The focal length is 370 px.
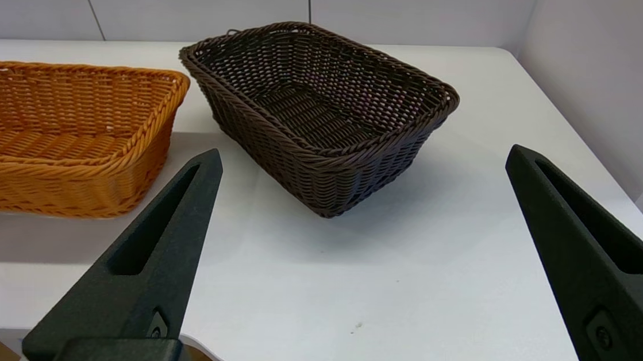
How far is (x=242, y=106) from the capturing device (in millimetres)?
378

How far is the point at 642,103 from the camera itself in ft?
1.489

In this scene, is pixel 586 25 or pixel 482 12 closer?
pixel 586 25

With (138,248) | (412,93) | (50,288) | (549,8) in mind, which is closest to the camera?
(138,248)

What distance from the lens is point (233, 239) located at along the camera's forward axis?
37.5cm

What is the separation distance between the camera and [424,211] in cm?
40.2

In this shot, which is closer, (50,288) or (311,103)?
(50,288)

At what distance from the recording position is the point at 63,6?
0.723 m

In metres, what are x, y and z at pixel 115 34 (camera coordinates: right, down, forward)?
(-0.421, -0.300, 0.759)

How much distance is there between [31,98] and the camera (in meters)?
0.492

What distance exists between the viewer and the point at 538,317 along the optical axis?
0.999 feet

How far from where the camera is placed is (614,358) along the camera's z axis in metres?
0.074

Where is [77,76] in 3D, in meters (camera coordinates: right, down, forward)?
(-0.309, -0.132, 0.470)

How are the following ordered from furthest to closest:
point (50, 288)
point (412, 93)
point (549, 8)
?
1. point (549, 8)
2. point (412, 93)
3. point (50, 288)

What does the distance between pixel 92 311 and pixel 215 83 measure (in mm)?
371

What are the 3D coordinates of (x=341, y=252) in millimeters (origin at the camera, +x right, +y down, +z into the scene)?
(20, 69, 360)

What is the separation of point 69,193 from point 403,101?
369 mm

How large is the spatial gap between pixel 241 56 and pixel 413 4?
1.251ft

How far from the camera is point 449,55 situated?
74.6cm

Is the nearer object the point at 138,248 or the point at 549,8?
the point at 138,248

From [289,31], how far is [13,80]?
37.2 cm

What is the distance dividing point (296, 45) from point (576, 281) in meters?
0.550

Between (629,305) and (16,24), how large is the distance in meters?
1.015
